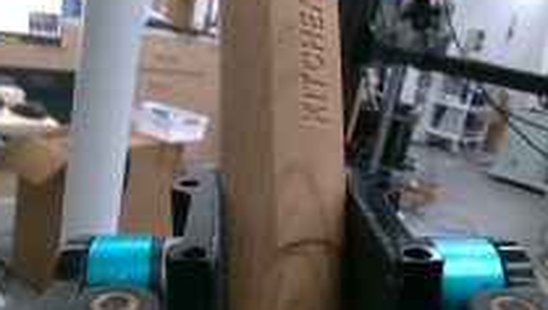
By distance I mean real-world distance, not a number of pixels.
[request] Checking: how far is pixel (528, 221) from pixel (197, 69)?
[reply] 260.4 cm.
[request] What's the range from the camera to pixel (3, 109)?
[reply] 151.4 cm.
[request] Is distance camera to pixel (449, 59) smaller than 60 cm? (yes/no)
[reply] No.
